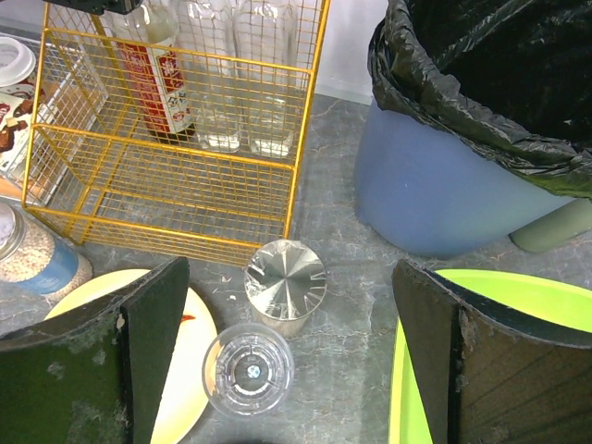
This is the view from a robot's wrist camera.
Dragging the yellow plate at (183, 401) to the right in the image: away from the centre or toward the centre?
toward the centre
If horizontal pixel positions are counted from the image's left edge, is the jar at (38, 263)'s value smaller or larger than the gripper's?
smaller
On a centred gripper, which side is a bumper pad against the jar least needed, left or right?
right
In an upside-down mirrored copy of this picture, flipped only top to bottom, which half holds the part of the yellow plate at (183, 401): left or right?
left
